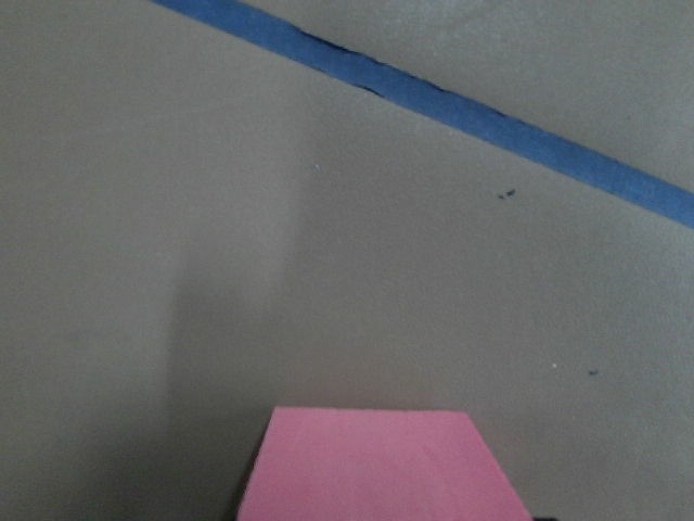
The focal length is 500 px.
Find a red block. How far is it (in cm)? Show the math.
Location: (374, 465)
Endpoints: (254, 464), (498, 464)
Apparent size = 498 - 254 = 244 px
True size ≈ 6.2 cm
Depth = focal length * true size / apparent size = 500 * 6.2 / 244 = 12.7 cm
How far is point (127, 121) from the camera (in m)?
0.154
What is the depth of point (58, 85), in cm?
15.2
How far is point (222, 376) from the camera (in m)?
0.161
